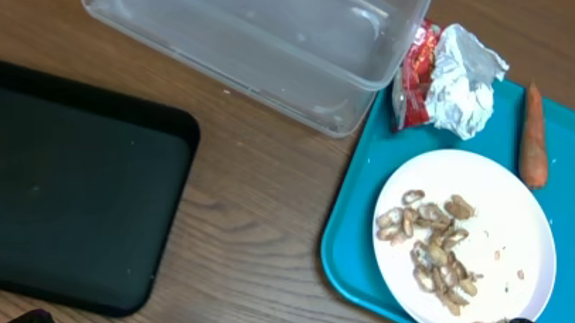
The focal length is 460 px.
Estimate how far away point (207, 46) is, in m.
0.44
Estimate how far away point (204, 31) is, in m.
0.42
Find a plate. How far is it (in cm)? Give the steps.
Pixel: (507, 250)
Opposite edges: (414, 157), (502, 316)
Size in pixels = √((502 − 414)² + (316 − 157)²) = 182 px
Actual size ≈ 17.1 cm
Depth = focal length × actual size / size in pixels = 460 × 17.1 / 182 = 43.2 cm
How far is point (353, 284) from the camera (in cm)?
42.5
